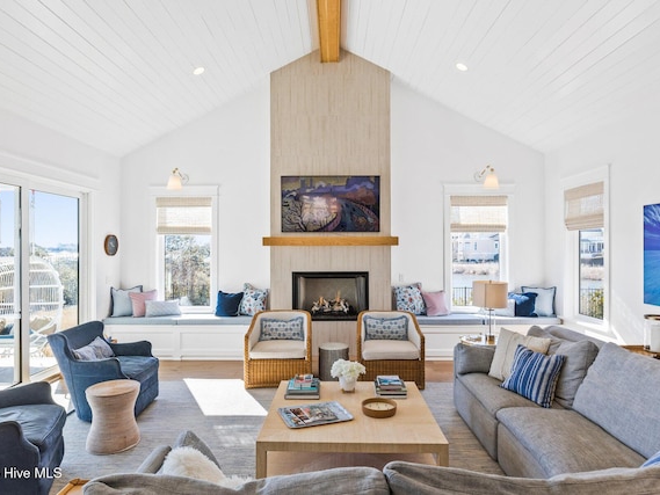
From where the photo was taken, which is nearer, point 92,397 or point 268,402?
point 92,397

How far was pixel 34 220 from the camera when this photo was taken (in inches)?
177

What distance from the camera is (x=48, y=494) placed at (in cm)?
246

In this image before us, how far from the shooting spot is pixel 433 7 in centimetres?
385

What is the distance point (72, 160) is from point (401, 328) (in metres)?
4.24

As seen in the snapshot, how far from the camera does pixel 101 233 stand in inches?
223

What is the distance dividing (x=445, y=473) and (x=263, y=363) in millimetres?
3549

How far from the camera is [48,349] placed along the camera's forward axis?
15.4ft

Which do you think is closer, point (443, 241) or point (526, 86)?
point (526, 86)

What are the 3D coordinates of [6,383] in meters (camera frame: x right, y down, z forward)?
(-3.10, 1.30, 4.10)

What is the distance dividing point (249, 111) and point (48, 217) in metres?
2.90

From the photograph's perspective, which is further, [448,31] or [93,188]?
[93,188]

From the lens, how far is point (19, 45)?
3154 millimetres

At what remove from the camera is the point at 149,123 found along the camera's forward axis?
5483mm

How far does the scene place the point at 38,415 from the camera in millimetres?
2686

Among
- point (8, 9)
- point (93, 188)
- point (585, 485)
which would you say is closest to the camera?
point (585, 485)

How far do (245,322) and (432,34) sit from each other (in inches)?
158

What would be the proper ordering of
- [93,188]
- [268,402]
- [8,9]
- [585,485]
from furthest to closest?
1. [93,188]
2. [268,402]
3. [8,9]
4. [585,485]

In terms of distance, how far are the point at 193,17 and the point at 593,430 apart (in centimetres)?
432

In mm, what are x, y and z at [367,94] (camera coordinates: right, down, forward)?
(485, -2004, 5611)

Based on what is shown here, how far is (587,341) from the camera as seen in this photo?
116 inches

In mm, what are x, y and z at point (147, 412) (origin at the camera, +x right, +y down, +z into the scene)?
(-1634, 1478, 3841)

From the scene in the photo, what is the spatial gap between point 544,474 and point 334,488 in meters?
1.56
